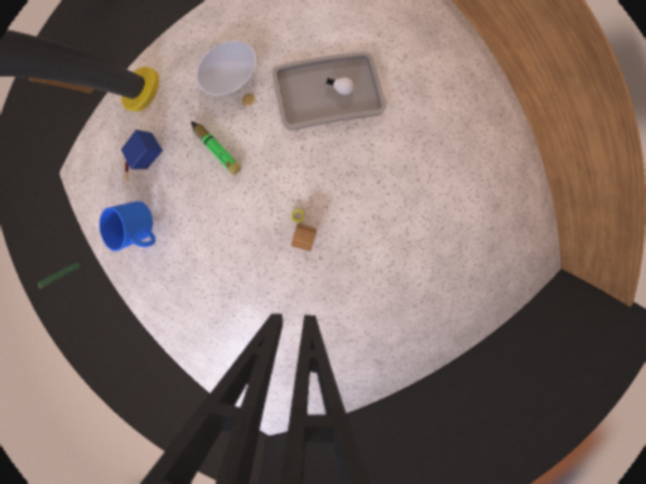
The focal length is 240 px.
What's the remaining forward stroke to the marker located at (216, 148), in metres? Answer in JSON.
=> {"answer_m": 0.271}
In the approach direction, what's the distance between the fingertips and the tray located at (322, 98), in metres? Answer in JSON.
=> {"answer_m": 0.291}
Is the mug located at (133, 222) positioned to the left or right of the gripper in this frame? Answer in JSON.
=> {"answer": "left"}
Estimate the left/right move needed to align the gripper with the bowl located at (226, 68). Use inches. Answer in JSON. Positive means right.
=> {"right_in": -5.8}
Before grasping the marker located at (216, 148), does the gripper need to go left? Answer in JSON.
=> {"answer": true}
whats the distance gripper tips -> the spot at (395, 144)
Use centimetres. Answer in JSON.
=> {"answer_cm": 33.4}
